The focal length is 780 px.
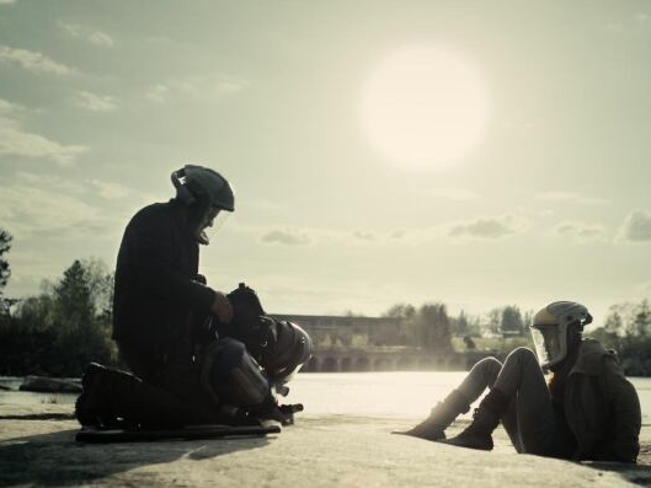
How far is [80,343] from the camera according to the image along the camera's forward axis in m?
71.9

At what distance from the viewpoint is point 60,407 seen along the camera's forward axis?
1189cm

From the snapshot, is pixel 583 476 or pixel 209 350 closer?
pixel 583 476

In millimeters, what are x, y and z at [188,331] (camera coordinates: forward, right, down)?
(5578, -959, 616)

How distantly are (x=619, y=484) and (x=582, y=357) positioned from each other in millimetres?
2359

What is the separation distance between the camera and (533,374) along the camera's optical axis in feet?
21.3

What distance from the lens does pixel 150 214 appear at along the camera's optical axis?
5611mm

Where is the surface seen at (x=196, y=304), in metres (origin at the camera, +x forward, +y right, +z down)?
(5.42, -0.88, 0.41)

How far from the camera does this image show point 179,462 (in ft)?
12.7

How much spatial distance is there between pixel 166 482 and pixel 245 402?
233 cm

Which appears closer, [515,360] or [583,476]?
[583,476]

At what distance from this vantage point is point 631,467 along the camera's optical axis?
15.9 ft

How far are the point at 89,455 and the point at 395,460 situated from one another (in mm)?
1621

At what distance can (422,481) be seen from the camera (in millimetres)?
3625

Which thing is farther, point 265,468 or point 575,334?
point 575,334

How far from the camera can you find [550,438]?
6.29m

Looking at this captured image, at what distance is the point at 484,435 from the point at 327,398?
4509 cm

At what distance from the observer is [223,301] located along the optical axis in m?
5.48

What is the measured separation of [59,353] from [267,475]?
71.7 m

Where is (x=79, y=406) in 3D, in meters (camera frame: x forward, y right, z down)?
(5.66, -1.74, 1.15)

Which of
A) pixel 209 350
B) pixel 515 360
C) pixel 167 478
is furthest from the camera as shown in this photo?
pixel 515 360

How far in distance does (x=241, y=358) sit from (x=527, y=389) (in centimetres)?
251

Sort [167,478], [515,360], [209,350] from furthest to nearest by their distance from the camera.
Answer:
[515,360] > [209,350] > [167,478]
